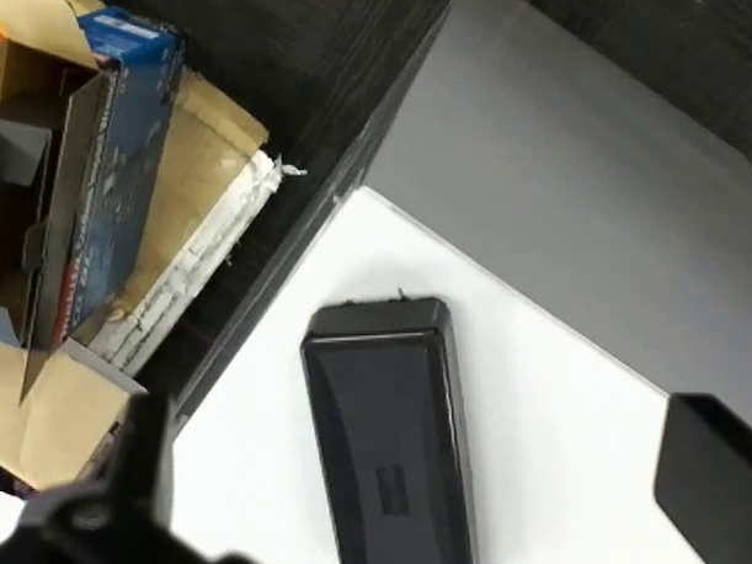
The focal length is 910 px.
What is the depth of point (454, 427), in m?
0.306
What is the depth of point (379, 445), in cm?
31.2
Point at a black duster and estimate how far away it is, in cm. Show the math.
Location: (390, 458)
Edge pixels: (323, 473), (463, 457)
Size in pixels = √((463 - 323)² + (473 - 457)²) = 141 px
Actual size ≈ 4.9 cm
Distance from the camera = focal length × actual size / size in pixels = 910 × 4.9 / 141 = 31.6 cm
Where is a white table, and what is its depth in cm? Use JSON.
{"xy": [556, 458], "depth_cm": 32.3}
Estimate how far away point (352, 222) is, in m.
0.306
